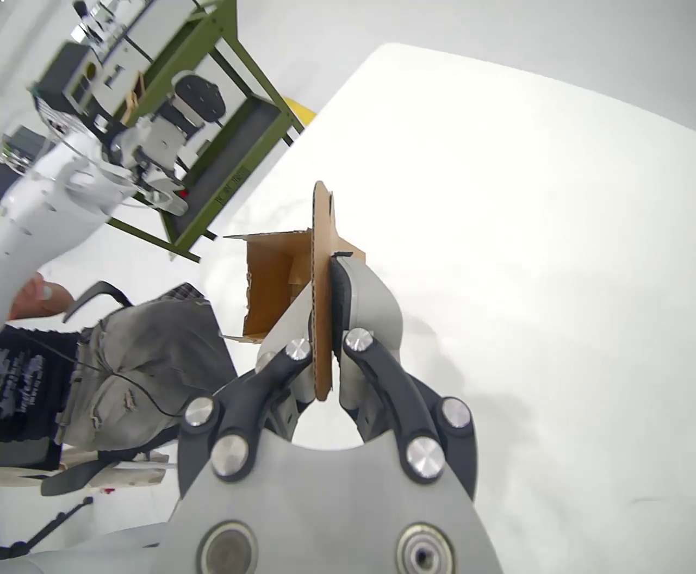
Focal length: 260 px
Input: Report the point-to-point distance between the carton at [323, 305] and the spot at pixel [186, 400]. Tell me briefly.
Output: Best guess: 70.2 centimetres.
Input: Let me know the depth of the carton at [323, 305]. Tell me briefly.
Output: About 10.2 centimetres.
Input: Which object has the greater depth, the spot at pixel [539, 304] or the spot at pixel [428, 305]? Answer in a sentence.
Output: The spot at pixel [428, 305] is farther.
